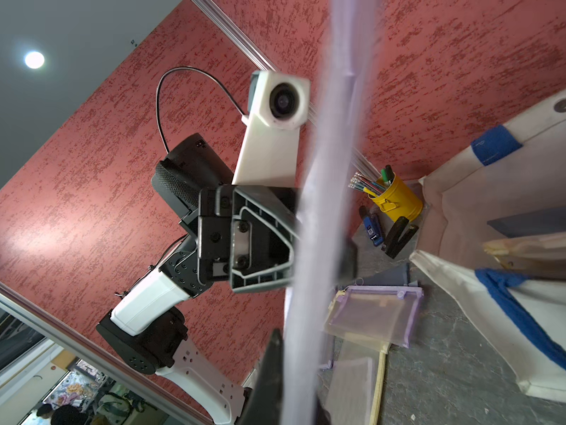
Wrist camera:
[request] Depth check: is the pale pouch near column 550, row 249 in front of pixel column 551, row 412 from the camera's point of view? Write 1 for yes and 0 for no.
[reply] 1
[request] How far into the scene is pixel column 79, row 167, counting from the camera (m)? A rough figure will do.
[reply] 0.72 m
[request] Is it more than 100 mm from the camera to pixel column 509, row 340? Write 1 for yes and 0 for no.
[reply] 1
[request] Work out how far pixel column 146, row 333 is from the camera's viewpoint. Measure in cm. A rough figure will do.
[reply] 40 cm
